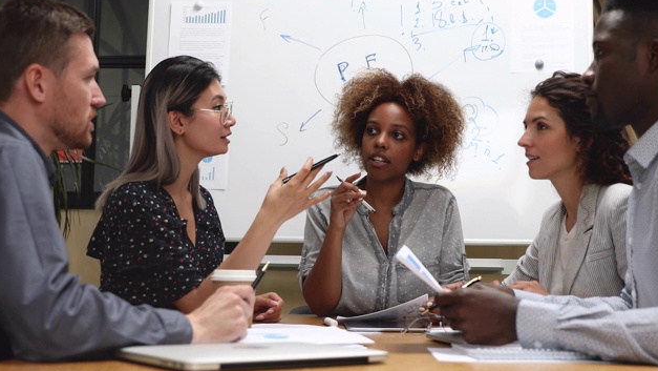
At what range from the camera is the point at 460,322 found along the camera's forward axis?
1193 millimetres

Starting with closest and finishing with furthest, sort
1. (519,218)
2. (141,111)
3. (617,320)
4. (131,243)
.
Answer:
(617,320), (131,243), (141,111), (519,218)

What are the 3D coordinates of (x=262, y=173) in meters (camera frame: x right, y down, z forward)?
(-0.25, -0.04, 2.66)

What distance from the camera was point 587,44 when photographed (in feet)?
8.70

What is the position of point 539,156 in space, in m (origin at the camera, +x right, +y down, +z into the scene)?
(0.60, -0.08, 2.03)

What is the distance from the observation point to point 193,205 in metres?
1.98

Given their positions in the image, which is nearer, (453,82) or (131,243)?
(131,243)

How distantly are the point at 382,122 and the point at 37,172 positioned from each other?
148 cm

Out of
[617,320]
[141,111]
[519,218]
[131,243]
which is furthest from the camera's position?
[519,218]

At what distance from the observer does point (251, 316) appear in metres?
1.35

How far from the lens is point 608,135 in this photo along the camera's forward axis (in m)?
1.97

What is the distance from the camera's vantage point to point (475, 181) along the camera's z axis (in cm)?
266

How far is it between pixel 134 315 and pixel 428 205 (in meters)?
1.46

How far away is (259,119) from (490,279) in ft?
3.70

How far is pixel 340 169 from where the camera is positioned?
2.68m

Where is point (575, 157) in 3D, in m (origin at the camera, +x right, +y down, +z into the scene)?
(0.70, -0.08, 2.00)

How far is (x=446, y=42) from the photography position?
8.81ft

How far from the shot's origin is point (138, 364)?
986mm

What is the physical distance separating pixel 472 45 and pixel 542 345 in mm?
1725

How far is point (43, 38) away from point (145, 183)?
0.66 metres

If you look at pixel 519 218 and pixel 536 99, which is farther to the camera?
pixel 519 218

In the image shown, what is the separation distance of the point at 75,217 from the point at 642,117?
2.39m

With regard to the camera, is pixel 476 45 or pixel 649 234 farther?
pixel 476 45
